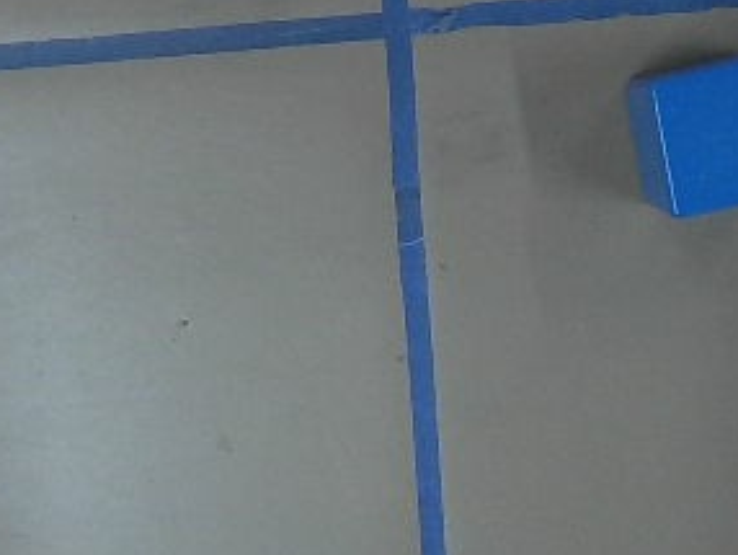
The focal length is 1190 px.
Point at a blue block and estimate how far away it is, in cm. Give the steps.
Location: (718, 130)
Edge pixels: (707, 64), (733, 204)
Size in the image = sqrt((733 - 707)**2 + (204 - 64)**2) = 142 px
Real size ~ 4.9 cm
Distance from the camera = focal length * real size / size in the image = 1190 * 4.9 / 142 = 41.1 cm
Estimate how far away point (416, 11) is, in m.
0.458
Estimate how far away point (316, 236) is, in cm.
47.5
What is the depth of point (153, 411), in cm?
48.9
